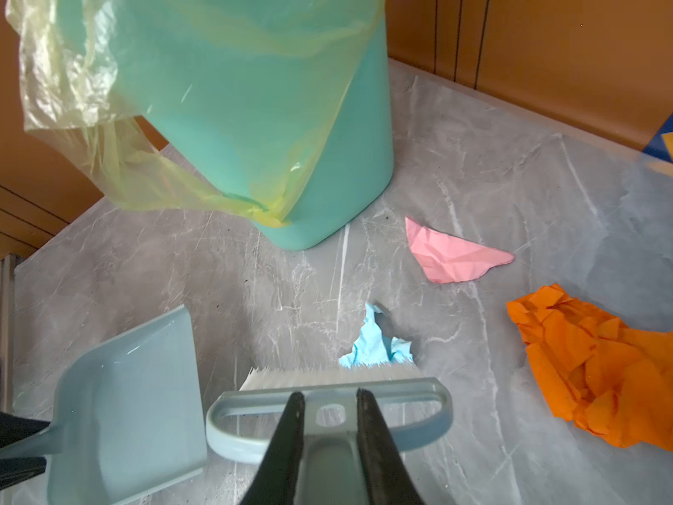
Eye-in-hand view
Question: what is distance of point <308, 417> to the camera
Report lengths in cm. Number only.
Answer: 8

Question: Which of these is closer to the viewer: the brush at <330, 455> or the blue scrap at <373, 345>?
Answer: brush

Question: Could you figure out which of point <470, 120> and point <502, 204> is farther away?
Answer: point <470, 120>

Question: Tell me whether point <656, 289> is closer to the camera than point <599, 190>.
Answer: yes

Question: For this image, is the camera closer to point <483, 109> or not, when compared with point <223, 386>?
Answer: no

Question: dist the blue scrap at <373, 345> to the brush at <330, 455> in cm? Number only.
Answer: 21

